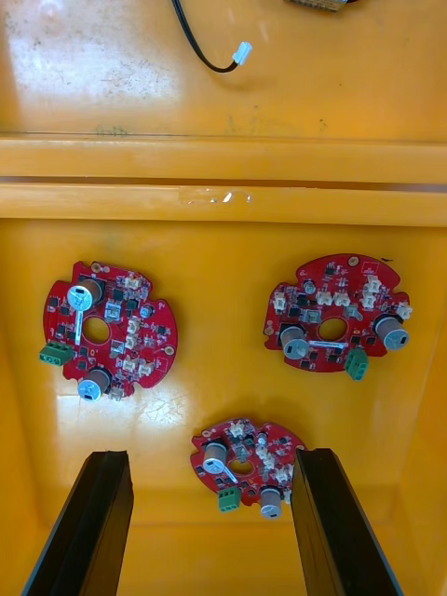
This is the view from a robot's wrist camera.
What's the range from the camera to the spot at pixel [188, 98]? I need it in inches. Answer in JSON.
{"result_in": 7.9}
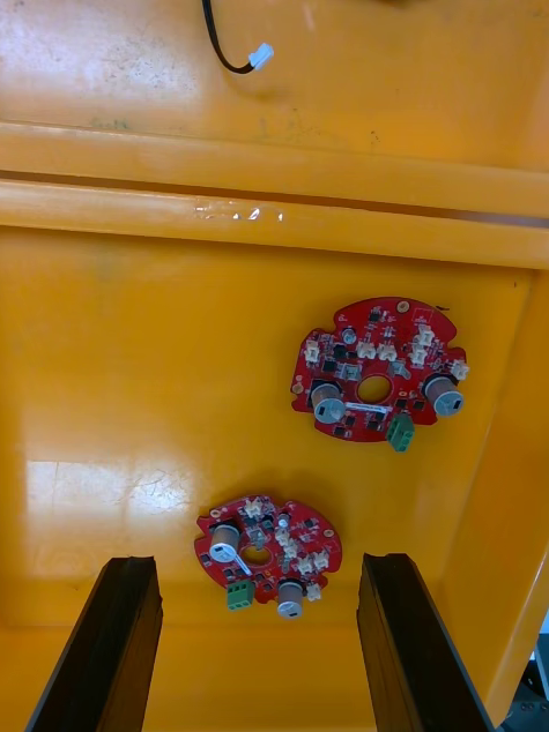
What's the range from the camera to the spot at pixel [29, 536]? I need it in inches. Answer in JSON.
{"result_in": 11.0}
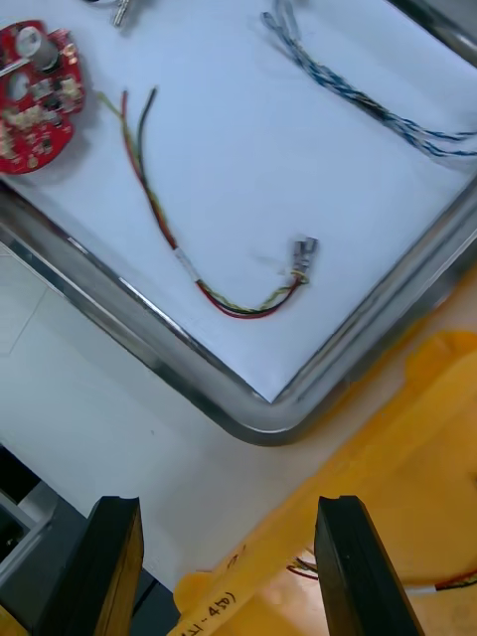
What's the range from the camera to the spot at pixel [220, 453]? I need it in inches. Answer in JSON.
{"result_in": 10.8}
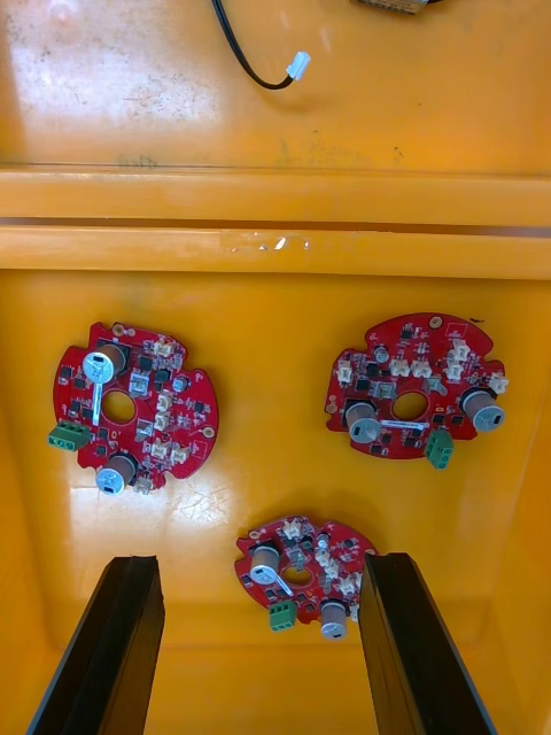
What's the range from the camera to the spot at pixel [378, 482]? I need it in inches. Answer in JSON.
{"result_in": 10.6}
